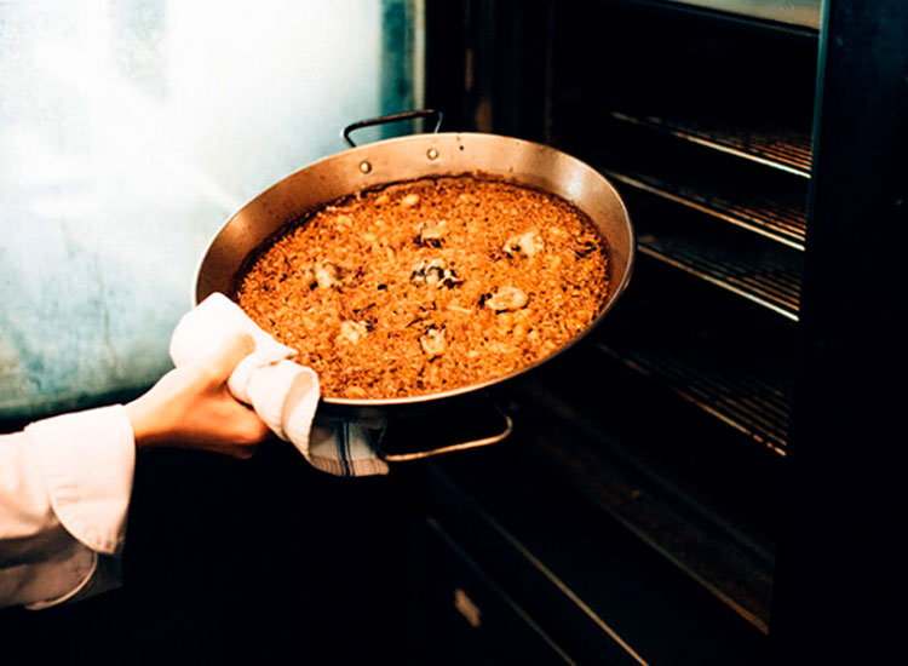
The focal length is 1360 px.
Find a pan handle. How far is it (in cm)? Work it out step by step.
Position in the image: (458, 445)
Edge pixels: (383, 459), (512, 426)
Apparent span = sqrt((512 - 383)^2 + (459 - 426)^2) = 133 px
True span ≈ 11.7 cm
Distance = focal length * true span / apparent span = 1360 * 11.7 / 133 = 119.6 cm
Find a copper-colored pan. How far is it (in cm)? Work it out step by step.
Position in the image: (419, 166)
Edge pixels: (219, 231), (622, 202)
Apparent span = sqrt((622 - 219)^2 + (231 - 202)^2) = 404 px
True span ≈ 38.9 cm
Distance = focal length * true span / apparent span = 1360 * 38.9 / 404 = 131.0 cm
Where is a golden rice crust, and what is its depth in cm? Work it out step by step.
Position in the image: (430, 283)
Edge pixels: (245, 309), (604, 262)
Apparent span = sqrt((604 - 245)^2 + (309 - 262)^2) = 362 px
True span ≈ 32.9 cm
Distance = focal length * true span / apparent span = 1360 * 32.9 / 362 = 123.6 cm
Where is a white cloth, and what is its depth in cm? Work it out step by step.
Position in the image: (275, 389)
Edge pixels: (190, 311), (381, 474)
Apparent span = sqrt((381 - 190)^2 + (474 - 311)^2) = 251 px
True span ≈ 21.0 cm
Distance = focal length * true span / apparent span = 1360 * 21.0 / 251 = 113.8 cm
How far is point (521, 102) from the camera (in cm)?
143.5
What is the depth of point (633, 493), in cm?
140.5
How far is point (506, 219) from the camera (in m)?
1.30
